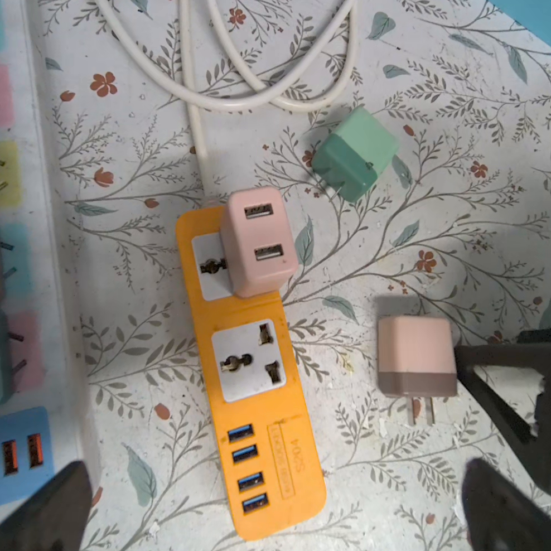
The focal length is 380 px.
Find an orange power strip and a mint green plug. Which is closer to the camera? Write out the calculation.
Orange power strip: at (250, 372), depth: about 19.5 cm
Mint green plug: at (357, 157), depth: about 24.1 cm
Compare the depths: 19.5 < 24.1
Closer: orange power strip
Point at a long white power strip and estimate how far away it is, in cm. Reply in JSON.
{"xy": [32, 107], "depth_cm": 20.0}
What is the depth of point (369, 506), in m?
0.224
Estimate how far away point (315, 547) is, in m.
0.213
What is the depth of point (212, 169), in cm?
24.6
